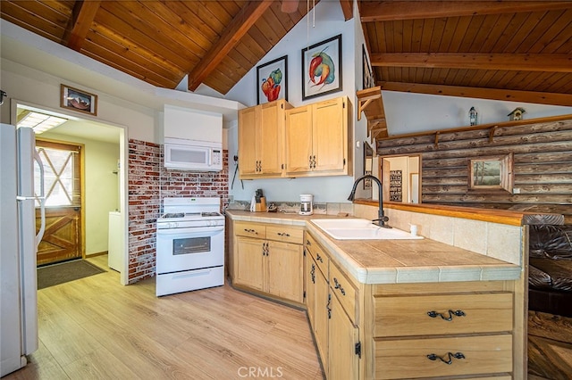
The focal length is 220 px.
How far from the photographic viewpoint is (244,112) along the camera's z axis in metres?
3.02

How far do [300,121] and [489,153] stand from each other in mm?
3558

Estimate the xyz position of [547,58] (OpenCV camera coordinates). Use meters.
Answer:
(3.39, -1.71, 2.83)

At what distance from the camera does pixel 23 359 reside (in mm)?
1525

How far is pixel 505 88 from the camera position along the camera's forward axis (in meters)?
3.81

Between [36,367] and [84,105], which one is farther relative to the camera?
[84,105]

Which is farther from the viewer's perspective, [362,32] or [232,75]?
[232,75]

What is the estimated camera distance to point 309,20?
2908 mm

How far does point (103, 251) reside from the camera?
4.25m

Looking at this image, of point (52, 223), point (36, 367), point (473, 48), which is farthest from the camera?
point (52, 223)

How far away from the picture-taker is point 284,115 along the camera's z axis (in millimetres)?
2689

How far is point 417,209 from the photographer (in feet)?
4.49

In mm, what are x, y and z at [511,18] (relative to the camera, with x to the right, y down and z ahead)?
(2489, -1897, 2408)

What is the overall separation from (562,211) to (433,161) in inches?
70.7

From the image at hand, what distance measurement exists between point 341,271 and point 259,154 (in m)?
2.10

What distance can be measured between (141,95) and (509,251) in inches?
138

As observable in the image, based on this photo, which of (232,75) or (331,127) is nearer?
(331,127)

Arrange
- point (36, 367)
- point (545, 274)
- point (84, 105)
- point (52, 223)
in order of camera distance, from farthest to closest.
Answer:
point (52, 223) → point (84, 105) → point (545, 274) → point (36, 367)

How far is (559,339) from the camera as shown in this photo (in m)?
1.65

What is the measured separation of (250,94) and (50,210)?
3863 mm

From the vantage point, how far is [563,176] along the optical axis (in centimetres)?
331

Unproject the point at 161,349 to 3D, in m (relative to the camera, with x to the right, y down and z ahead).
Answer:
(-0.97, 1.25, 1.71)

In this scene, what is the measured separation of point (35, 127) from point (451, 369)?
5.04 m
